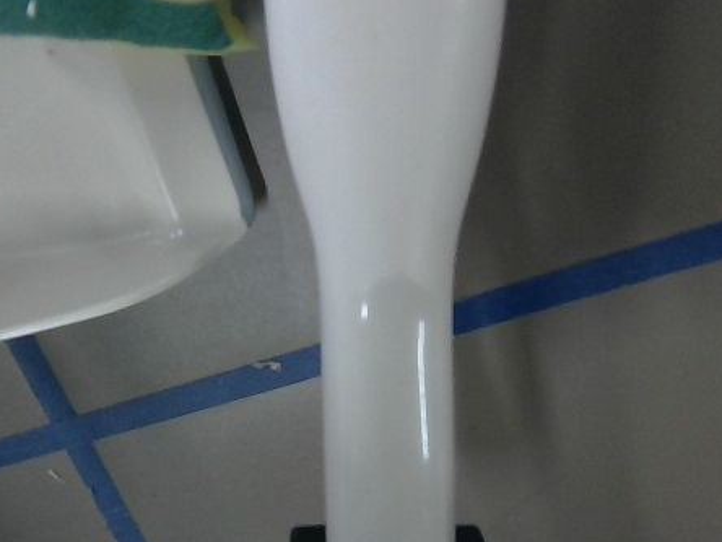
the spot at (532, 334) distance from the spot at (204, 179) (inches): 3.8
the spot at (711, 25) z distance from camera (inches): 6.9
distance between the spot at (311, 402) and the spot at (178, 202) (inches): 2.7
